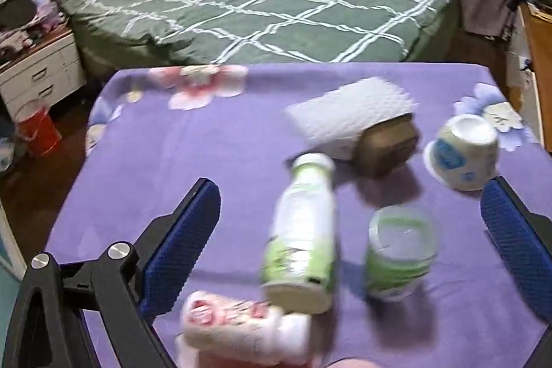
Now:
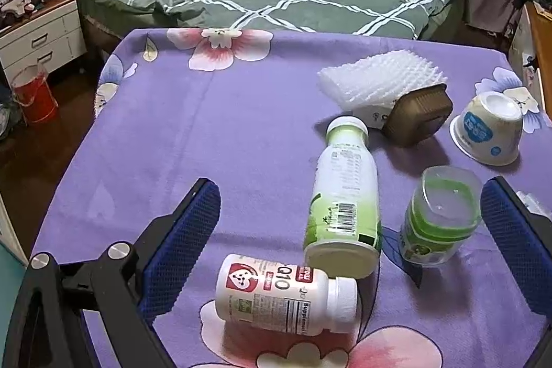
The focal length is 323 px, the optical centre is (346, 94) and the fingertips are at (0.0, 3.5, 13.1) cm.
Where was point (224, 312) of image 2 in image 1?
[191, 343]
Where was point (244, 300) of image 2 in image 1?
[205, 334]
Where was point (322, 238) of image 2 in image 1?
[274, 278]
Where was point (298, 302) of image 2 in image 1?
[251, 337]
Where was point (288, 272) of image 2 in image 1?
[244, 309]
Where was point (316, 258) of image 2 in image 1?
[272, 295]
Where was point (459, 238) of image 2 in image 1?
[413, 276]
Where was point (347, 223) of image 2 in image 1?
[297, 265]
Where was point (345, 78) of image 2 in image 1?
[309, 114]
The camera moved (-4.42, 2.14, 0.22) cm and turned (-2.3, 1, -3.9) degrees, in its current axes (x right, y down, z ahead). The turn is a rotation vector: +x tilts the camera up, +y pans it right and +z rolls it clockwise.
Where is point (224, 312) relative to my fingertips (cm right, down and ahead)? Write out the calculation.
Match in image 1: (191, 343)
Lens distortion: too large to triangulate
Depth by eye ≈ 14.8 cm
Right of the camera ≈ -7.2 cm
Down from the camera ≈ 12.8 cm
Offset = (right, down, depth) − fingertips = (-7.2, 12.8, 14.8) − (0.0, 3.5, 13.1) = (-7.2, 9.3, 1.7) cm
Between the fingers? no
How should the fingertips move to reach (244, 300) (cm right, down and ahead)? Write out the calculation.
Match in image 1: (205, 334)
Lens distortion: too large to triangulate
Depth by eye ≈ 15.0 cm
Right of the camera ≈ -5.8 cm
Down from the camera ≈ 11.7 cm
Offset = (right, down, depth) − fingertips = (-5.8, 11.7, 15.0) − (0.0, 3.5, 13.1) = (-5.8, 8.2, 1.9) cm
Between the fingers? no
